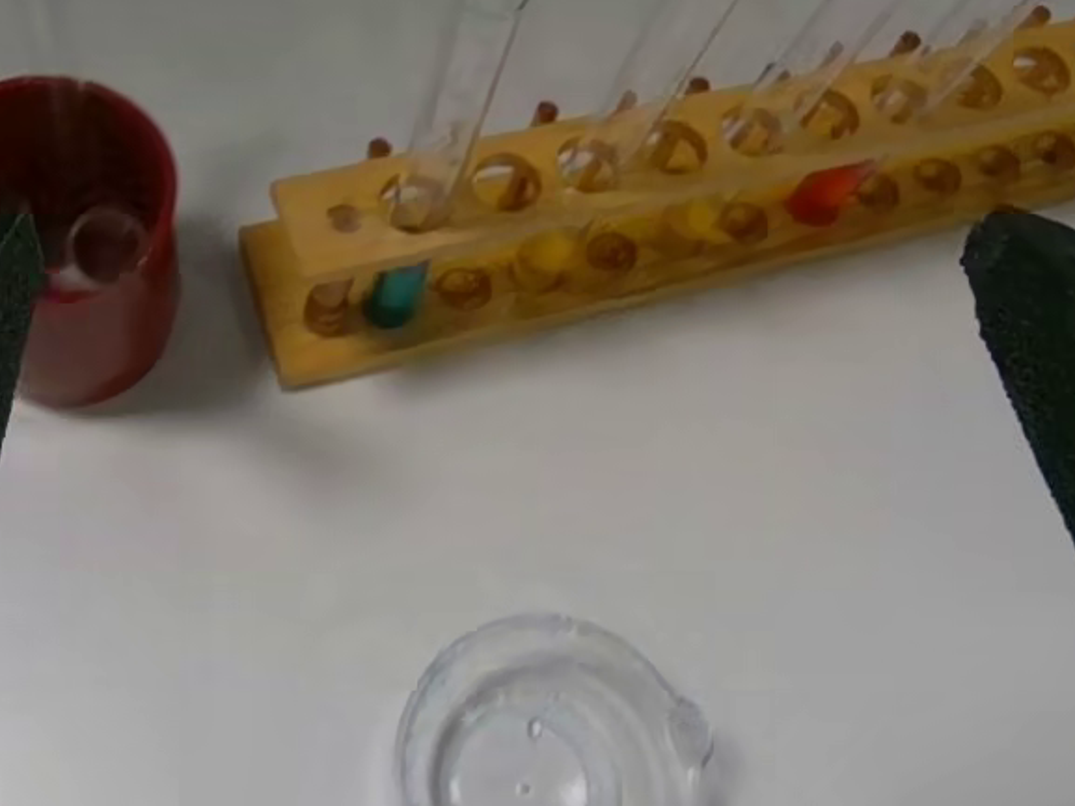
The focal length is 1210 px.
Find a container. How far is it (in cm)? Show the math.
Pixel: (550, 782)
Opposite edges: (393, 763), (714, 769)
Span in pixels = sqrt((714 - 393)**2 + (769 - 763)**2) = 321 px
Physical span ~ 10.4 cm
Distance from the camera = focal length * physical span / span in pixels = 1210 * 10.4 / 321 = 39.2 cm
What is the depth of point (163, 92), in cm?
49.3
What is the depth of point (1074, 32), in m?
0.438
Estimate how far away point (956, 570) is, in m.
0.430
